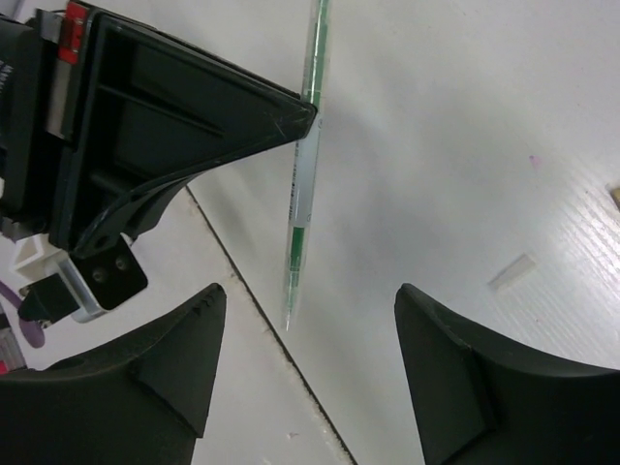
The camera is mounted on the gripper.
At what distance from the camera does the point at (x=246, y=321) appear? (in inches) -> About 15.1 inches
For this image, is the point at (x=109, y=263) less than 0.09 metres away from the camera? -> No
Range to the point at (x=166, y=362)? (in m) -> About 0.089 metres
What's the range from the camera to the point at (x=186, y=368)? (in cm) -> About 10.2 centimetres
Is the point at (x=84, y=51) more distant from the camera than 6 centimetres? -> Yes
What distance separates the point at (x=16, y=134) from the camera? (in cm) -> About 14.3 centimetres
